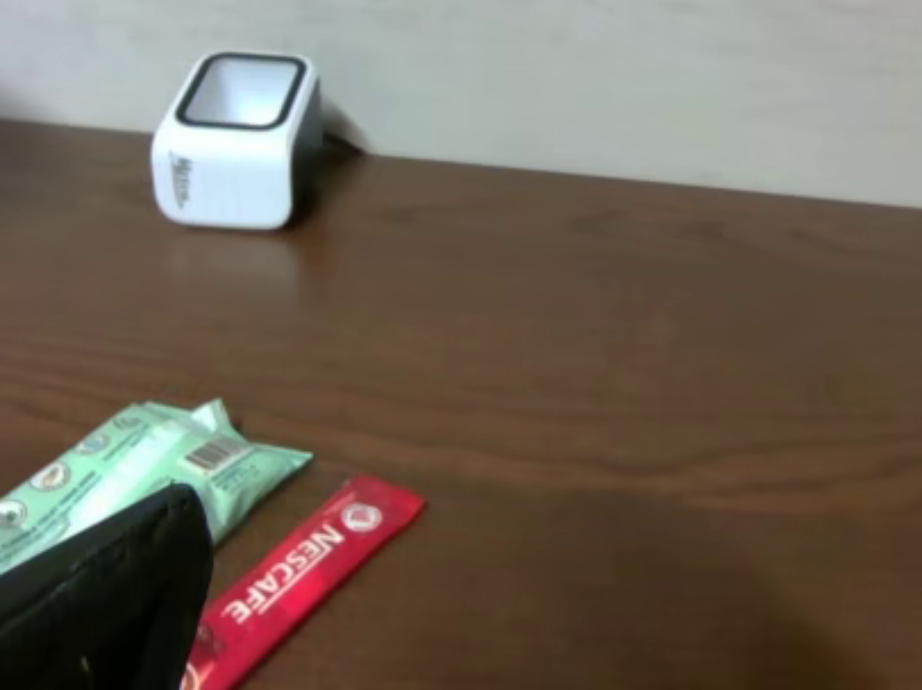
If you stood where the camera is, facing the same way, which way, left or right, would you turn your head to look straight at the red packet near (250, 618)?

Left.

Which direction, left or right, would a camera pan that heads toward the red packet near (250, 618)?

Left.

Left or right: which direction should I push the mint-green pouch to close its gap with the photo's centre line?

Right.

